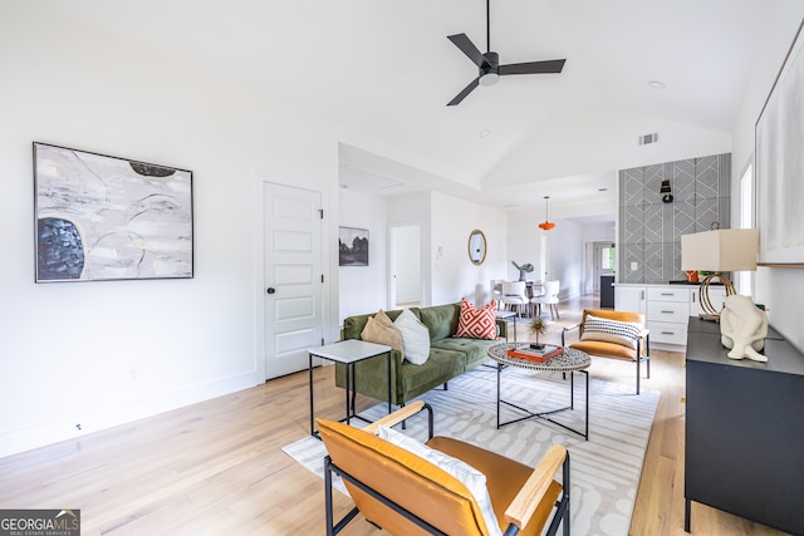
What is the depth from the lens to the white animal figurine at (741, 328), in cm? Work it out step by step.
Edge pixels: (742, 295), (742, 360)
Actual size parallel to the image plane ≈ 29.1 cm
Size in pixels = 360 - 295 = 65 px
Focal length ≈ 360 px
Distance from the camera = focal length · actual size / size in pixels = 360 · 29.1 / 65 = 161.2 cm
